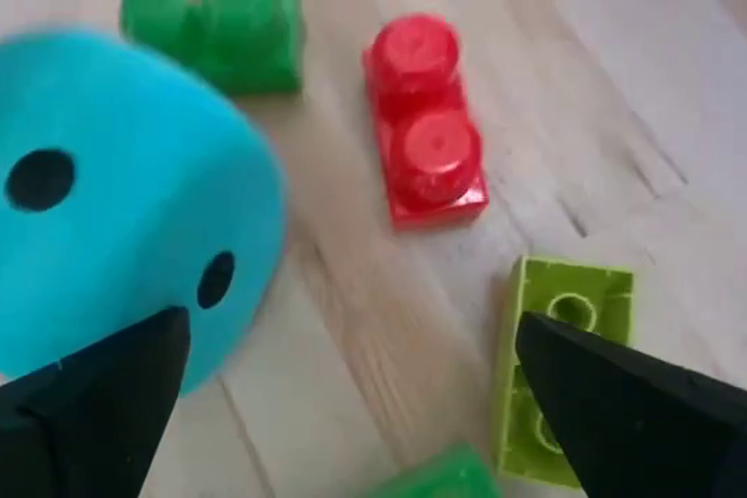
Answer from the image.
If y increases upward from the bottom of the image, is the y of the lime brick seen at column 537, row 288 minus the y of the small red brick seen at column 432, row 125 negative or positive?
Answer: Negative.
If I tell the robot to shift its gripper rightward in the camera frame, will that help it reach the lime brick seen at column 537, row 288?
Answer: Yes.
Scanning the image from left to right, would you reach the lime brick seen at column 537, row 288 after or before the gripper?
Answer: After.
